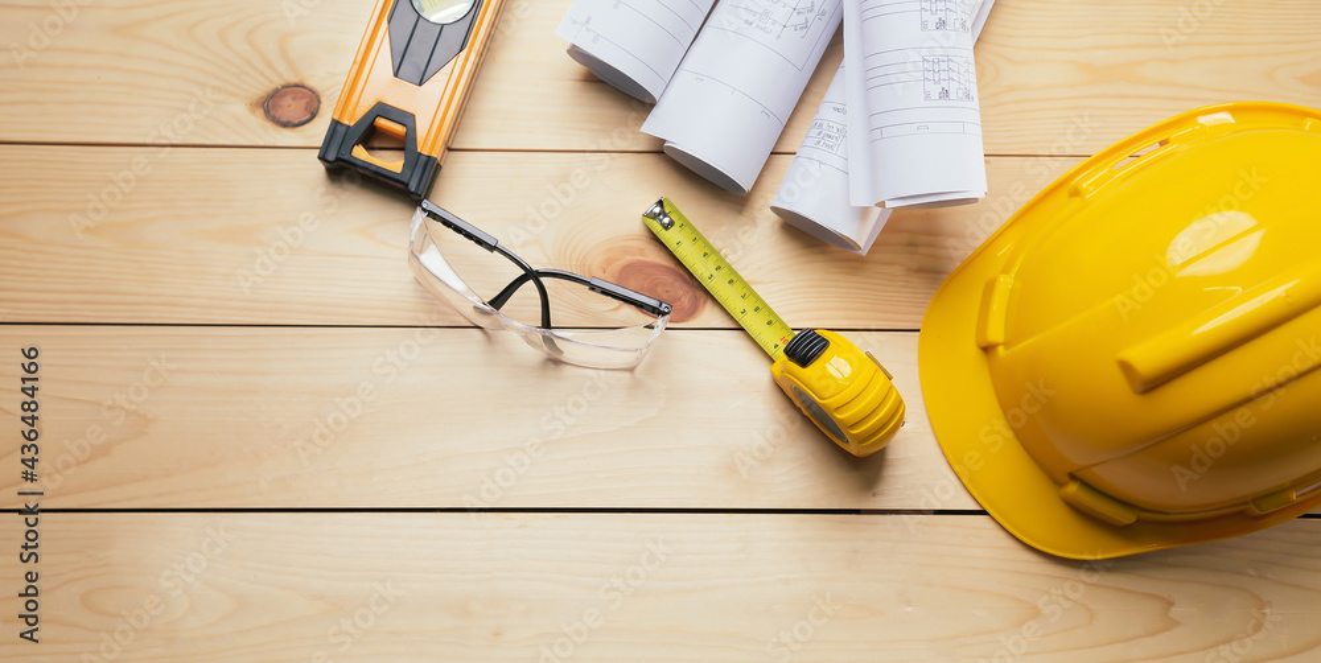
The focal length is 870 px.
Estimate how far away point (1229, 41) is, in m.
0.532
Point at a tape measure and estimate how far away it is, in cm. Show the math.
Position in the image: (793, 357)
Endpoints: (647, 209), (893, 436)
Apparent size = √((893 − 647)² + (436 − 209)²) = 335 px
True size ≈ 17.3 cm
Depth = focal length × true size ÷ apparent size = 870 × 17.3 ÷ 335 = 44.9 cm
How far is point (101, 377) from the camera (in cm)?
48.4
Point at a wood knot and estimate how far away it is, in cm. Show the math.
Position in the image: (665, 287)
Endpoints: (620, 264), (704, 305)
Apparent size = √((704 − 620)² + (305 − 264)²) = 93 px
True size ≈ 5.4 cm
Depth = focal length × true size ÷ apparent size = 870 × 5.4 ÷ 93 = 50.5 cm
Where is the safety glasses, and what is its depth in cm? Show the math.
Position in the image: (543, 333)
Endpoints: (411, 241), (646, 349)
Apparent size = √((646 − 411)² + (349 − 241)²) = 259 px
True size ≈ 14.2 cm
Depth = focal length × true size ÷ apparent size = 870 × 14.2 ÷ 259 = 47.7 cm
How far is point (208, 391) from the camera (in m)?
0.486
